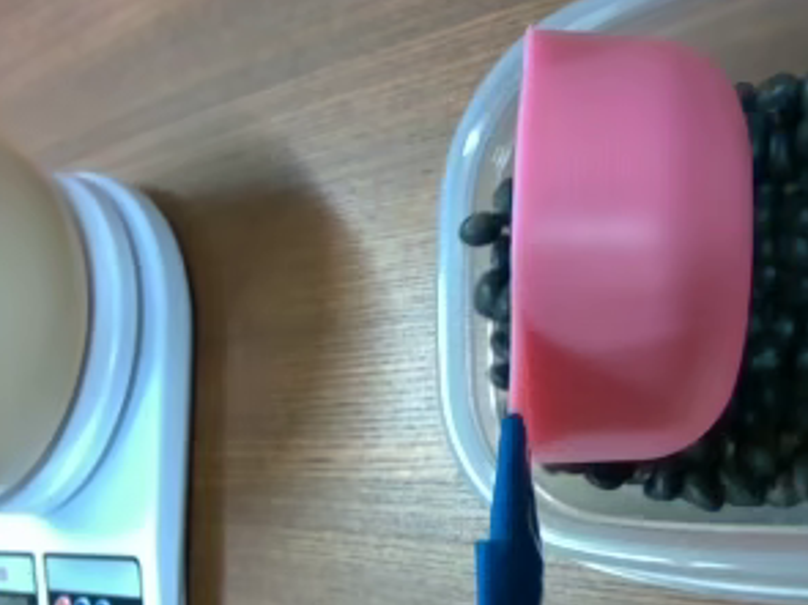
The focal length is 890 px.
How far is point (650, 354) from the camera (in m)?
0.13
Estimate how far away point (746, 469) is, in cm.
18.9
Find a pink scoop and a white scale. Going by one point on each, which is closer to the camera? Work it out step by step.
Pink scoop: pixel (634, 160), depth: about 12.7 cm
White scale: pixel (69, 554), depth: about 34.9 cm
Compare the depths: 12.7 < 34.9
Answer: pink scoop
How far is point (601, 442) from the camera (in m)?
0.14
